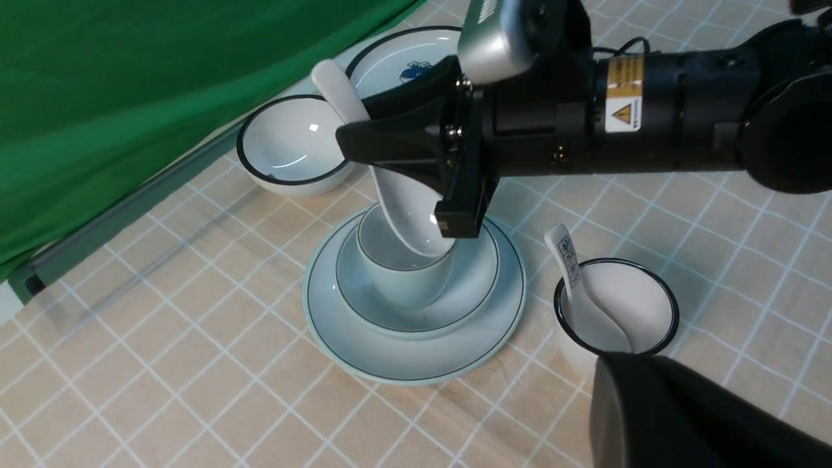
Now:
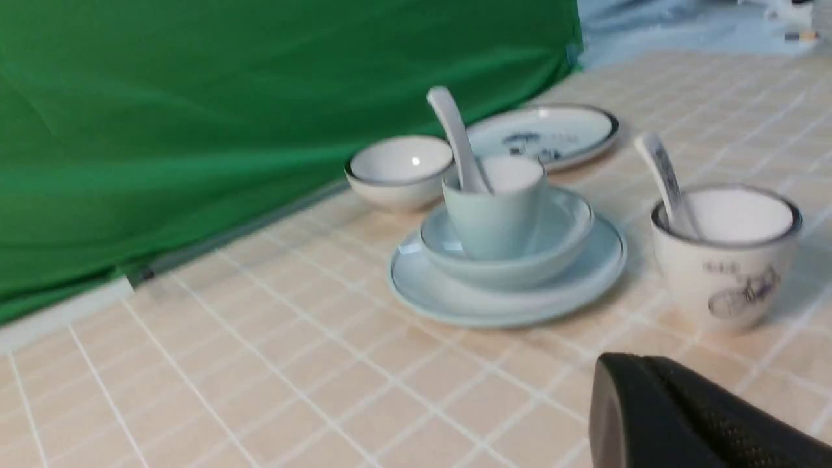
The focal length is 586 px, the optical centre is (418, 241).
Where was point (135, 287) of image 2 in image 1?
[24, 301]
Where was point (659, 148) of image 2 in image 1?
[564, 238]
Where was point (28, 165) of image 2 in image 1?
out of view
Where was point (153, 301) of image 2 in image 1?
[52, 324]
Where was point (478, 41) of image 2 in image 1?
out of view
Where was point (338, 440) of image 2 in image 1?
out of view
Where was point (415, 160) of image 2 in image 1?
[312, 126]
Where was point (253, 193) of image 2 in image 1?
[130, 162]
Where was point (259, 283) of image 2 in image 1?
[165, 299]
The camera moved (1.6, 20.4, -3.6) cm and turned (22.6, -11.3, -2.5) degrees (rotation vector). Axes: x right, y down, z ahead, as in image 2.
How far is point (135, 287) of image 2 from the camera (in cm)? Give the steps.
In image 1: (24, 301)
Lens distortion: small
Without the rotation = (24, 301) rotated by (-22.6, 11.3, 2.5) degrees = (134, 521)
Disparity in y = 521 - 287 = 234 px
Pixels from centre = 521 - 241 = 280 px
Depth = (focal length * move down - pixels from centre * move ahead) / disparity = (586 * 20.4 - 280 * (-3.6)) / 234 = (11954.4 - (-1008)) / 234 = 12962.4 / 234 = 55.4 cm
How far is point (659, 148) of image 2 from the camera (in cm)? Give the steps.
In image 1: (564, 238)
Lens distortion: small
Without the rotation = (564, 238) rotated by (-22.6, 11.3, 2.5) degrees = (710, 502)
Disparity in y = 502 - 148 = 354 px
Pixels from centre = 502 - 241 = 261 px
Depth = (focal length * move down - pixels from centre * move ahead) / disparity = (586 * 20.4 - 261 * (-3.6)) / 354 = (11954.4 - (-939.6)) / 354 = 12894 / 354 = 36.4 cm
